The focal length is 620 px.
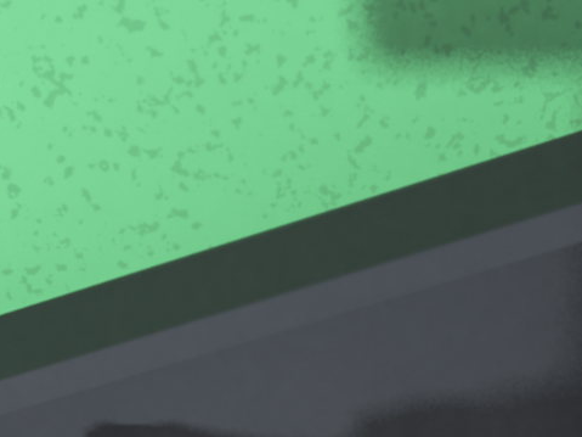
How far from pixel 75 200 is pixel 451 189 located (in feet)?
0.26

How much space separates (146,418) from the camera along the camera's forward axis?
0.15 metres

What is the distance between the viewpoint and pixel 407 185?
135mm

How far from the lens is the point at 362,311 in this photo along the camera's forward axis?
14.1 cm

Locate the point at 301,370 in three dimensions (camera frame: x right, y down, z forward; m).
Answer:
(0.003, 0.036, 0.145)

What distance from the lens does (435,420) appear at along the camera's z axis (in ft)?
0.49

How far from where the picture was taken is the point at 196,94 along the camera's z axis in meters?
0.13

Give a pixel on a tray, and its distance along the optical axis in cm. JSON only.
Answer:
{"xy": [327, 401], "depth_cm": 14.8}

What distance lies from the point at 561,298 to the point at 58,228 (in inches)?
4.48

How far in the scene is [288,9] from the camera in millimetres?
123

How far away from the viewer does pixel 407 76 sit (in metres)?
0.13

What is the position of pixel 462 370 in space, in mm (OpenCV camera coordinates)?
(41, 36, 147)

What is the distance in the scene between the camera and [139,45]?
123mm

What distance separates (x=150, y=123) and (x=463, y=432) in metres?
0.10
